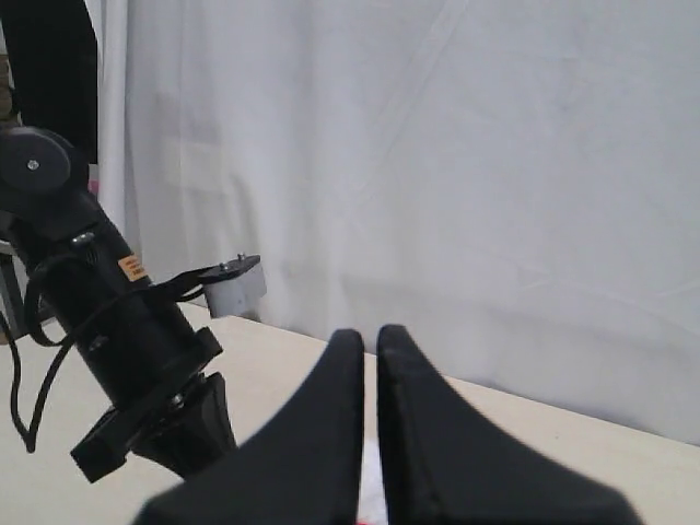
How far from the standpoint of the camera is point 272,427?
7.6cm

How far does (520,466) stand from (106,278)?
1.141ft

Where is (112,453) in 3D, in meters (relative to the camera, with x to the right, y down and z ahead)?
(-0.147, 0.131, 0.337)

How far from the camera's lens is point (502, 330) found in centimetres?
73.4

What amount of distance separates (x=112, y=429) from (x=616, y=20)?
0.611 metres

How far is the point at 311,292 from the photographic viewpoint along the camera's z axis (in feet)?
2.809

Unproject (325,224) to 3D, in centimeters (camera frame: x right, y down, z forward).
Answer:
(-3.6, -2.6, 81.0)

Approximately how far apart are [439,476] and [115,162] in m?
0.945

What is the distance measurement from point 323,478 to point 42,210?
13.96 inches

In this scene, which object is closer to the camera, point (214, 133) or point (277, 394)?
point (277, 394)

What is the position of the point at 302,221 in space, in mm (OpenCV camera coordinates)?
(-72, -31, 824)

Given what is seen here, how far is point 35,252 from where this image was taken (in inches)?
14.02

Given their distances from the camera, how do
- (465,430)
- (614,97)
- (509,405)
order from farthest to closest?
(509,405), (614,97), (465,430)

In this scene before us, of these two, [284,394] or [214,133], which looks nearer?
[284,394]

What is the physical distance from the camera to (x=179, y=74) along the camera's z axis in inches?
32.71

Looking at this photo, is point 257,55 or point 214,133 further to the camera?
point 214,133

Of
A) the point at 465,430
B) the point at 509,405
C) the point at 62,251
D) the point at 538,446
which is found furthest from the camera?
the point at 509,405

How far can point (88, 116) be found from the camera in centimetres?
109.6

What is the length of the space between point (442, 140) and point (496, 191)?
9.5 cm

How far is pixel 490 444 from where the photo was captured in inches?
2.72

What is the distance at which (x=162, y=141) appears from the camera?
879 millimetres

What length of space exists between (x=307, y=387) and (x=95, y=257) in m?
0.317

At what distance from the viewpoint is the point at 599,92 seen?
0.607m
